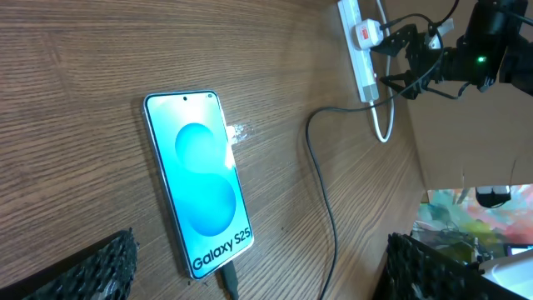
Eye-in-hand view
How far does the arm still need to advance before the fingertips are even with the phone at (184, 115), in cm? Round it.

about 14 cm

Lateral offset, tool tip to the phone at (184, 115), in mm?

left: 66 mm

